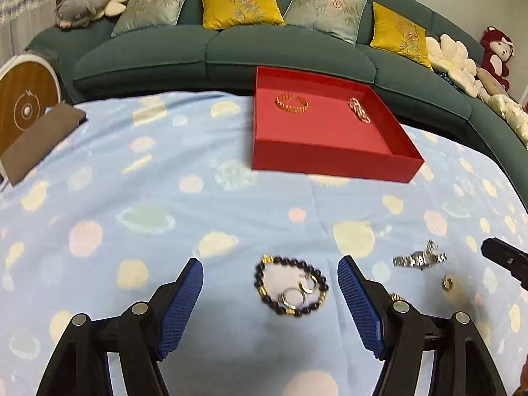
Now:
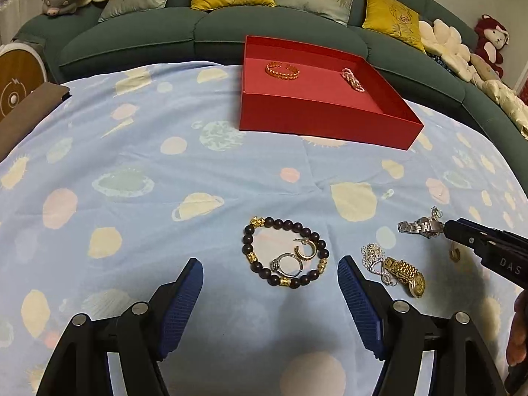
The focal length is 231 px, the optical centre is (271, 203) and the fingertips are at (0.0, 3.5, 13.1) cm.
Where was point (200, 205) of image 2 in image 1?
[218, 243]
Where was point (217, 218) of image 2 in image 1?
[233, 256]
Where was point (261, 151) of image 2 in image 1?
[271, 192]
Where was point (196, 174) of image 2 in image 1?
[213, 214]
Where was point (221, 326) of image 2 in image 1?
[233, 346]
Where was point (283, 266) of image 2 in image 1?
[288, 299]
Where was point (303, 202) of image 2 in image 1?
[307, 241]
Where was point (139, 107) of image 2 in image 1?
[156, 141]
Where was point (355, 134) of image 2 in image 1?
[359, 171]
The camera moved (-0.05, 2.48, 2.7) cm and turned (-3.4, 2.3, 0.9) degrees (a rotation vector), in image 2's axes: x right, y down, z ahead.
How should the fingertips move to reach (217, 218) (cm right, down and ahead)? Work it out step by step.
Same point in image 1: (233, 256)
Lens distortion: small
With the camera's turn undone = (233, 256) rotated by (3.4, -2.3, -0.9) degrees = (225, 243)
Disparity in y = 243 − 218 = 25 px
Pixels from centre = 243 − 203 = 40 px
Depth = (focal length × move down − pixels from centre × move ahead) ÷ disparity = (231 × 2.48 − 40 × 2.7) ÷ 25 = (572.88 − 108) ÷ 25 = 464.88 ÷ 25 = 18.6 cm
Right of the camera = (x − centre x) × depth ÷ focal length = (217 − 271) × 18.6 ÷ 231 = -4.3 cm
Down from the camera = (y − centre y) × depth ÷ focal length = (218 − 203) × 18.6 ÷ 231 = 1.2 cm
Offset = (right, down, depth) − fingertips = (-4.3, 1.2, 18.6) − (0.0, 3.5, 13.1) = (-4.3, -2.3, 5.5) cm
Is that point where the fingertips would close? no
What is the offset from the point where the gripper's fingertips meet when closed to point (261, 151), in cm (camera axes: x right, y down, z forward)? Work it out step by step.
Same point in image 1: (271, 192)
Lens distortion: small
With the camera's turn undone = (271, 192) rotated by (3.4, -2.3, -0.9) degrees = (261, 178)
Disparity in y = 178 − 151 = 27 px
Pixels from centre = 178 − 203 = -25 px
Depth = (focal length × move down − pixels from centre × move ahead) ÷ disparity = (231 × 2.48 − (-25) × 2.7) ÷ 27 = (572.88 − (-67.5)) ÷ 27 = 640.38 ÷ 27 = 23.7 cm
Right of the camera = (x − centre x) × depth ÷ focal length = (261 − 271) × 23.7 ÷ 231 = -1.0 cm
Down from the camera = (y − centre y) × depth ÷ focal length = (151 − 203) × 23.7 ÷ 231 = -5.3 cm
Offset = (right, down, depth) − fingertips = (-1.0, -5.3, 23.7) − (0.0, 3.5, 13.1) = (-1.0, -8.8, 10.6) cm
Is that point where the fingertips would close? no
